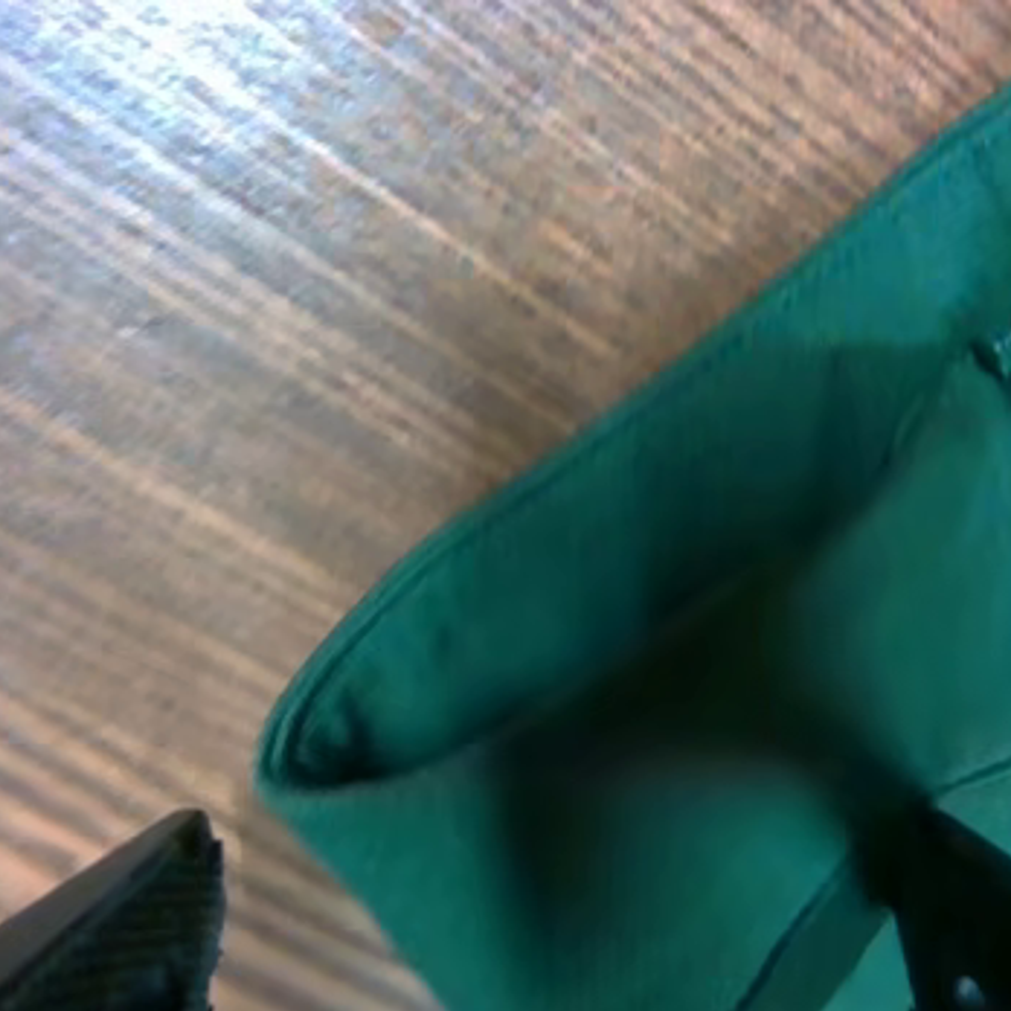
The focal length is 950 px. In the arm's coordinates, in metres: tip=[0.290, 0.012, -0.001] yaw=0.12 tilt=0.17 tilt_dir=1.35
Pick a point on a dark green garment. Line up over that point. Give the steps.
Dark green garment: at (777, 605)
Spot straight below the gripper: (557, 847)
Gap right in the image ≈ 0.022 m
Gap up in the image ≈ 0.025 m
Image right, in the arm's axes = (cos(yaw), sin(yaw)) = (cos(0.12), sin(0.12)) = (0.993, 0.120)
Image up, in the arm's axes = (-sin(yaw), cos(yaw)) = (-0.120, 0.993)
Move = gap right × image right + gap up × image up = 0.022 × (0.993, 0.120) + 0.025 × (-0.120, 0.993) = (0.019, 0.027) m
Goal = tip + move = (0.290, 0.012) + (0.019, 0.027) = (0.309, 0.039) m
Distance to move = √(0.019² + 0.027²) = 0.033 m
Already lined up (within 0.02 m)? 0.033 ≥ 0.02, so no
